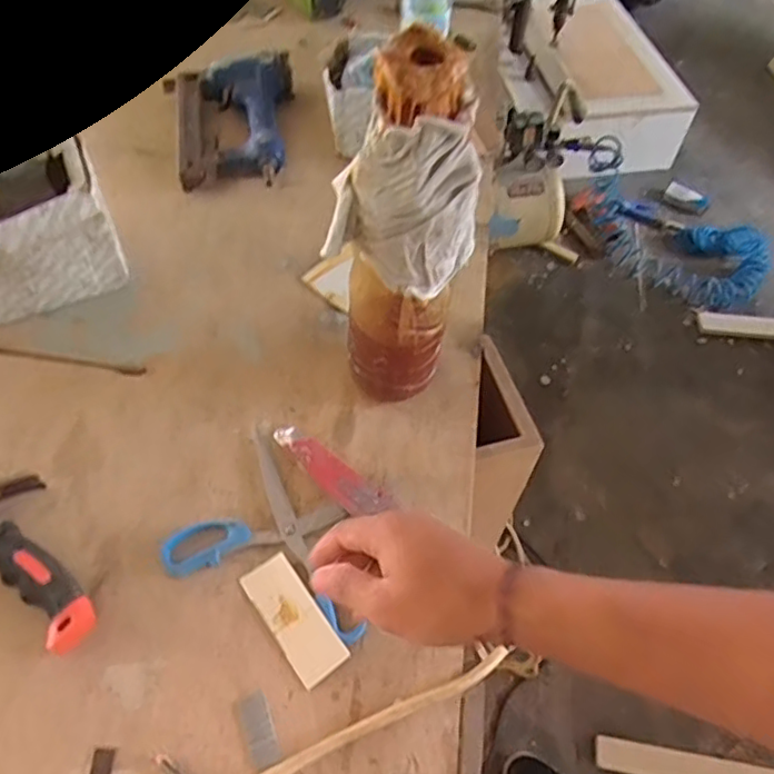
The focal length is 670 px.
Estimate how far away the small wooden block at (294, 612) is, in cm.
51.6
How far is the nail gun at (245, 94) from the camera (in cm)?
83.6
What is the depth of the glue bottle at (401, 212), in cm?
52.5
